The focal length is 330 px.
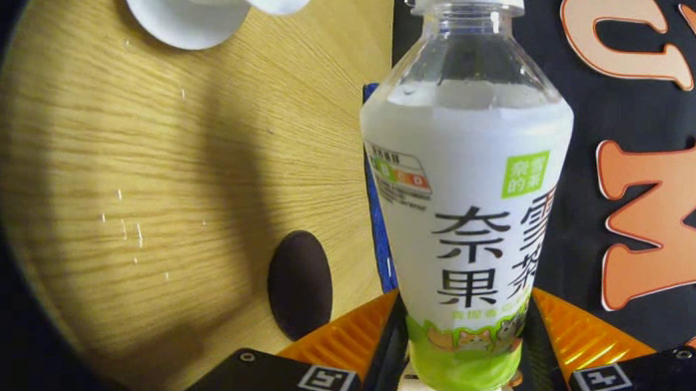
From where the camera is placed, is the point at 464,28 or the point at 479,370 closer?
the point at 464,28

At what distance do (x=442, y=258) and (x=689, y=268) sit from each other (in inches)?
25.43

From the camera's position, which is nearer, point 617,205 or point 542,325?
point 542,325

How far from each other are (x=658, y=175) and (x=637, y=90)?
196 mm

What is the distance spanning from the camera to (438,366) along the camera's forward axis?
0.404 feet

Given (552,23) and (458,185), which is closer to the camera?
(458,185)

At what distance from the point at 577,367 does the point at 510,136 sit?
3.26 inches

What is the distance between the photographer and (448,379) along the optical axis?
12.5cm

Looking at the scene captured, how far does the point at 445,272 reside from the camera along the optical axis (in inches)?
3.53

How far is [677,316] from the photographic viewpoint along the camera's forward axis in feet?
1.074

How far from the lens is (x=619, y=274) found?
1.274 feet

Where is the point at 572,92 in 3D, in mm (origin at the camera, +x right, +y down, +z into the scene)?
(385, -203, 430)

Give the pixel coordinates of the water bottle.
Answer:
(469,183)

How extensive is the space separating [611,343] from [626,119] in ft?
1.832

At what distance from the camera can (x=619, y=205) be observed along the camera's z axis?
1.292ft

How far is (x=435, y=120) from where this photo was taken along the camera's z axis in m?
0.065

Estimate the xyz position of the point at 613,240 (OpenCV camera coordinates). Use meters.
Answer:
(0.427, 0.108, 0.396)

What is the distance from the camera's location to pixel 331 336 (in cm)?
11.0
